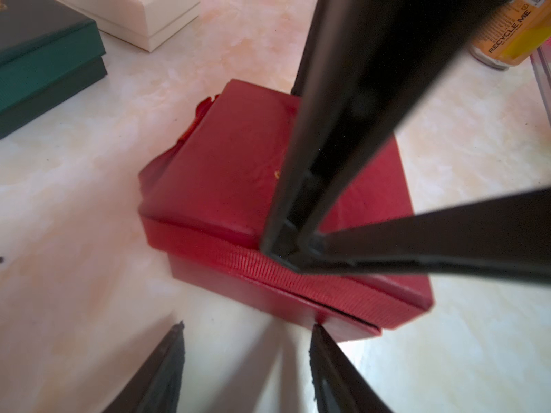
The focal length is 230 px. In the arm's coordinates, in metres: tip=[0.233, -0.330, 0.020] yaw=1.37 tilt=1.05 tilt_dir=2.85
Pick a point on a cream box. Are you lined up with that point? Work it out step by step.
Cream box: at (144, 18)
Where the gripper would land if lowered straight down: (245, 335)
Error right in the picture ≈ -0.079 m
Error up in the picture ≈ 0.189 m
Picture right, in the arm's axes = (cos(yaw), sin(yaw)) = (cos(1.37), sin(1.37)) = (0.199, 0.980)
Picture up, in the arm's axes = (-sin(yaw), cos(yaw)) = (-0.980, 0.199)
Move = error right × picture right + error up × picture up = -0.079 × (0.199, 0.980) + 0.189 × (-0.980, 0.199) = (-0.201, -0.040) m
New position = tip + move = (0.233, -0.330) + (-0.201, -0.040) = (0.032, -0.370) m
Length of the move = √((-0.201)² + (-0.040)²) = 0.205 m
Lined up (within 0.02 m)? 0.205 ≥ 0.02, so no
